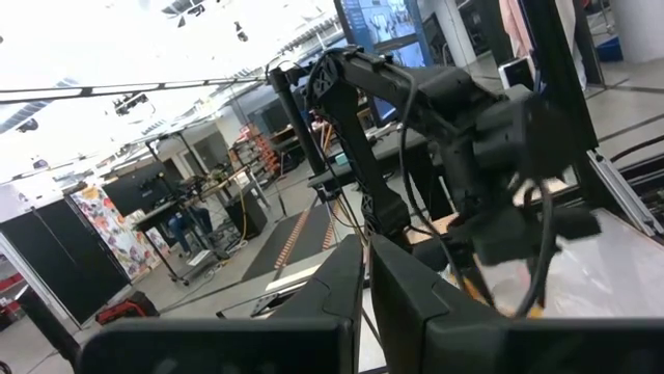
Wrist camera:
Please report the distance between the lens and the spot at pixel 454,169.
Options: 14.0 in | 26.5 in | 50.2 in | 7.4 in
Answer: 14.0 in
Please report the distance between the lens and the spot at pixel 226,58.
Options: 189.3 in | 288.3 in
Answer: 189.3 in
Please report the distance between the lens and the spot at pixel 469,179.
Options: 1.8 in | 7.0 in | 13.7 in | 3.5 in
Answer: 13.7 in
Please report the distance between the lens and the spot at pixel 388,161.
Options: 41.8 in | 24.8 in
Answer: 41.8 in
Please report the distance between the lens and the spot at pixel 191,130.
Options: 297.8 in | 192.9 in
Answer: 192.9 in
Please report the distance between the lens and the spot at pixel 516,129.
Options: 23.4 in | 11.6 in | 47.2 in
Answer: 11.6 in
